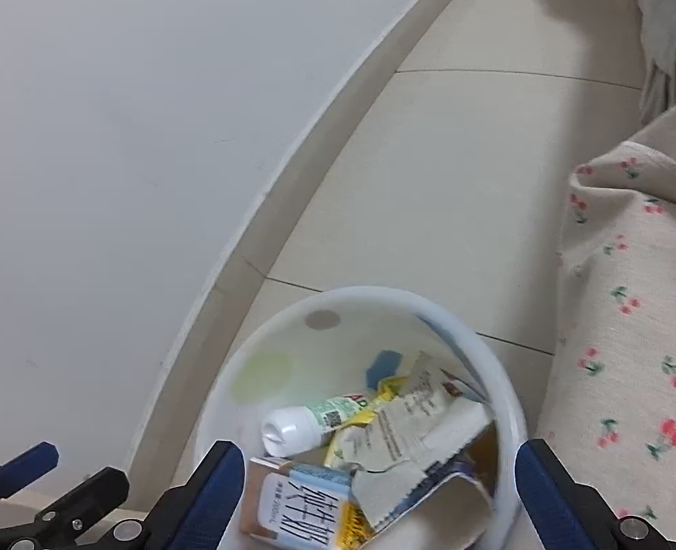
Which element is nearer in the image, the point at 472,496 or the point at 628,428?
the point at 628,428

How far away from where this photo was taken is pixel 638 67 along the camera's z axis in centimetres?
59.9

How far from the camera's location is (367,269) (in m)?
0.609

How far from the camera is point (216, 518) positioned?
83 mm

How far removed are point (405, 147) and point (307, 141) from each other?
17.7 centimetres

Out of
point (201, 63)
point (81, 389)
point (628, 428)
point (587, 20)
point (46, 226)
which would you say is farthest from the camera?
point (587, 20)

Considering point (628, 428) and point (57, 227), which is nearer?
point (628, 428)

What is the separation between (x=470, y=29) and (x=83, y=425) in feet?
3.759

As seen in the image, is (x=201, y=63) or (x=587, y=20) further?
(x=587, y=20)

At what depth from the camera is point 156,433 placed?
0.567m

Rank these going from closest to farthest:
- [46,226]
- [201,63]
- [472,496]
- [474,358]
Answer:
[472,496]
[474,358]
[46,226]
[201,63]

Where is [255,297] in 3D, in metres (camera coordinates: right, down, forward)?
(-0.139, 0.035, 0.685)

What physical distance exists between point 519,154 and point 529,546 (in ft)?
2.017

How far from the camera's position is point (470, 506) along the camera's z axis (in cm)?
13.4

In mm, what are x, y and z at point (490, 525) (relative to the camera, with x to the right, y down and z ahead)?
(57, 94, 127)

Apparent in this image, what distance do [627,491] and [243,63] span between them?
68.9 cm

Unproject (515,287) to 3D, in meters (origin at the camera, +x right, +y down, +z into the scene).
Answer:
(0.226, 0.011, 0.492)

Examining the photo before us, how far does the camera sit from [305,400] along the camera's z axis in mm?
256

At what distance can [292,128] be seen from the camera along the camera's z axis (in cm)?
70.6

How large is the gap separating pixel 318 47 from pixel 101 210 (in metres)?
0.489

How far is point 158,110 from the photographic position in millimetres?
503

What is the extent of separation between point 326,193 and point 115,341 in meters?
0.433

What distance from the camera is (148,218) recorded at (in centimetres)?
53.0
